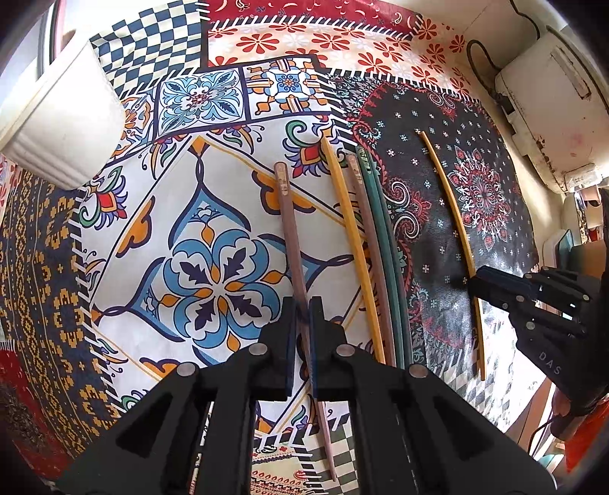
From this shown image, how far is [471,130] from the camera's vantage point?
7.55 inches

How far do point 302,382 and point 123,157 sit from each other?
190 millimetres

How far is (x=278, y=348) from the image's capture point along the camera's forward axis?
7.5 centimetres

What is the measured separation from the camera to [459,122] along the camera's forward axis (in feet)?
0.62

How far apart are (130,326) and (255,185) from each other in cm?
11.7

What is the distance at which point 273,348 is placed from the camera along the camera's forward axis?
7.6 cm

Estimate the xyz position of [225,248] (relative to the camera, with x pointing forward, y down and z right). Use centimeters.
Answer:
(12.5, 0.2, -4.4)

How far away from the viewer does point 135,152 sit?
120 mm

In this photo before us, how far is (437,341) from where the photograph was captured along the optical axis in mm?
144

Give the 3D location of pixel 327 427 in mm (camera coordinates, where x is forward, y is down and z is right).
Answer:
(118, 119, 14)

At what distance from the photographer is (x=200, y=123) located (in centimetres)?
13.1

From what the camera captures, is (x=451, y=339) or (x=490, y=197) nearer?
(x=451, y=339)

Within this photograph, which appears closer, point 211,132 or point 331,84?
point 211,132

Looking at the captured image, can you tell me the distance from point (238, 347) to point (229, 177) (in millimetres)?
99

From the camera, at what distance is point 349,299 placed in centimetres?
13.5

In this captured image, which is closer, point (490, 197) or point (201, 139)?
point (201, 139)

